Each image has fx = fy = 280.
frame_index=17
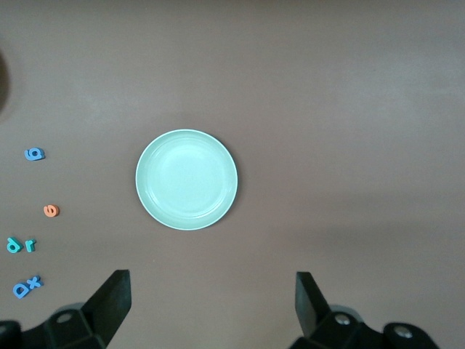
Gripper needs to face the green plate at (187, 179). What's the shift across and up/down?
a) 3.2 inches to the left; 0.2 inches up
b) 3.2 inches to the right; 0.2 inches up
a
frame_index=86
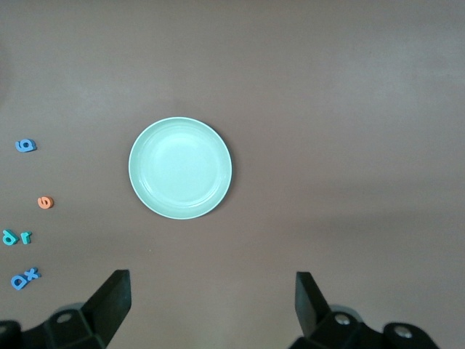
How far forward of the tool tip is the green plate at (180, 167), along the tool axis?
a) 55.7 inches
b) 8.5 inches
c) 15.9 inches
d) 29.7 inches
c
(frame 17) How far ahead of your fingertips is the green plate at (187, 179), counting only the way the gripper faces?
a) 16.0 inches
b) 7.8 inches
a
